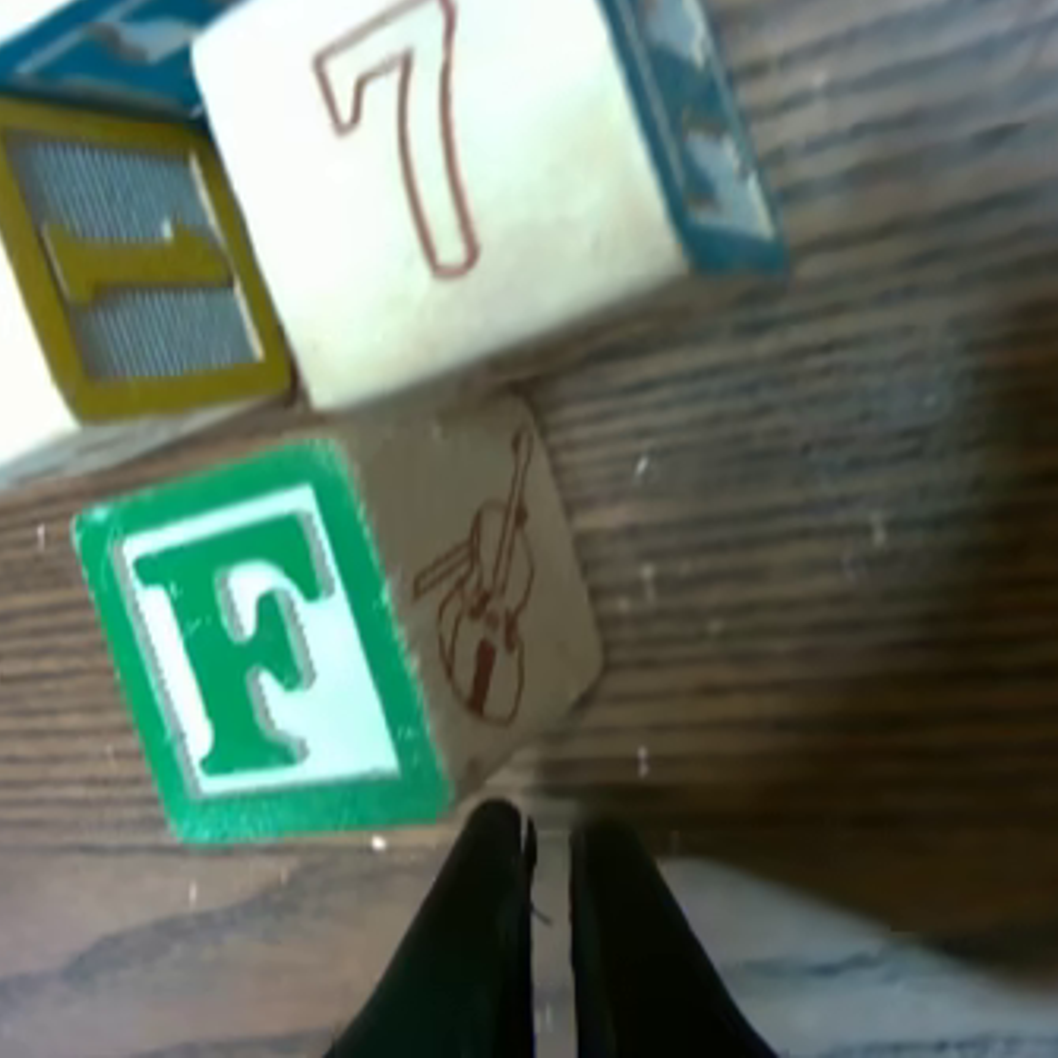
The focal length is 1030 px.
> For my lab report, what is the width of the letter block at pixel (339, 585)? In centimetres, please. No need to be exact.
4cm
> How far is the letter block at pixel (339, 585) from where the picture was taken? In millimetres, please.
76mm
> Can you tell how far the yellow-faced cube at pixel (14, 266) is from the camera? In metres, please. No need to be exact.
0.08m
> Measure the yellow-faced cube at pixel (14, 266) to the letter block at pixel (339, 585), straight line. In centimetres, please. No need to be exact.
4cm
